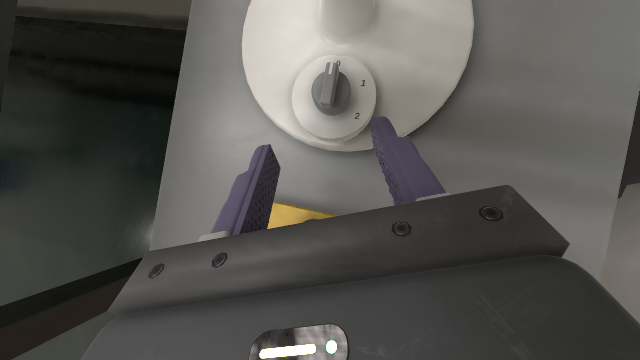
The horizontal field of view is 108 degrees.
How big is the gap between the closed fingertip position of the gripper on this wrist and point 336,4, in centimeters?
9.5

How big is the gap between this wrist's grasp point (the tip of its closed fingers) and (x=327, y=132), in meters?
0.044

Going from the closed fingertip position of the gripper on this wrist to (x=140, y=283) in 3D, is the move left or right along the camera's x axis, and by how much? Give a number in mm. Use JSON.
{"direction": "left", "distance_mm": 53}

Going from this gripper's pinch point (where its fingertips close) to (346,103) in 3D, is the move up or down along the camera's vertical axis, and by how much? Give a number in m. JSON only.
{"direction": "up", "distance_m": 0.036}

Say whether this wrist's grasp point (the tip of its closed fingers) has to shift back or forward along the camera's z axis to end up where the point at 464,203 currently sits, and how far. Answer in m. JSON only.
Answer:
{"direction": "back", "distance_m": 0.091}

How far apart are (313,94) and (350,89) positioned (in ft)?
0.092

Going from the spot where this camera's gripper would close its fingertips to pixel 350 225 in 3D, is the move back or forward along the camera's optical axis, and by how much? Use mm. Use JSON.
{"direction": "back", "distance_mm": 87}

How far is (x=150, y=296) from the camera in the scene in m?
0.063

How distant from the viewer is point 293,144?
23.4 centimetres

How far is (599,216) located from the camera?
19.1cm

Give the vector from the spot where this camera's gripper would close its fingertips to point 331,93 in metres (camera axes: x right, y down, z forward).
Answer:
(0.007, -0.039, 0.014)

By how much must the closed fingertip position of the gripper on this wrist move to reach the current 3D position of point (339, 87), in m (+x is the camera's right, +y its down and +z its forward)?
(0.013, -0.047, 0.024)

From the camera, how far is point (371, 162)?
8.73 inches

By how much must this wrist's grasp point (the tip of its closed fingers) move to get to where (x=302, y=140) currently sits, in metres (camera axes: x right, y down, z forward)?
(-0.018, -0.015, 0.069)

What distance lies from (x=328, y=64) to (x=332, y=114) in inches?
1.45

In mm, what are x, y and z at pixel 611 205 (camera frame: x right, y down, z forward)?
(236, 21, 190)

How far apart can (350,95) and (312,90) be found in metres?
0.029

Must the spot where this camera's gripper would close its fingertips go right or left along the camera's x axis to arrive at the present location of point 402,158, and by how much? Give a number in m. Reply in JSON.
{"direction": "right", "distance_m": 0.034}

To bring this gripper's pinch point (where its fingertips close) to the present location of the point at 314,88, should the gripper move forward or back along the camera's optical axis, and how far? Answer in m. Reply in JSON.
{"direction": "forward", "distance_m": 0.027}

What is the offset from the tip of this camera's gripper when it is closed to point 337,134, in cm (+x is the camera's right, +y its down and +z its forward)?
(1.3, -1.4, 3.9)
